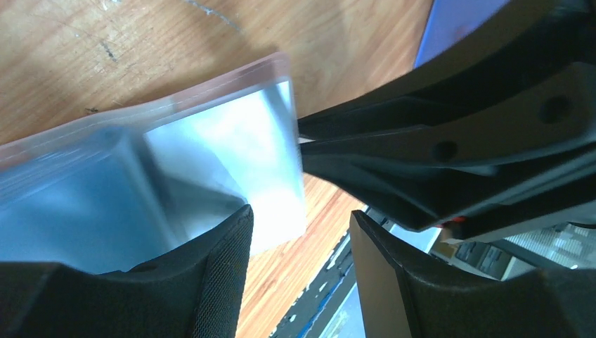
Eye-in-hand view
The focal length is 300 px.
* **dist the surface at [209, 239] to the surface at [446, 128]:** 9.0 cm
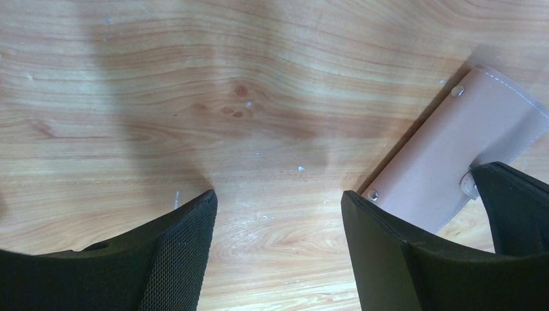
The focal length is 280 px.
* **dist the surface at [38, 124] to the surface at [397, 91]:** 16.0 cm
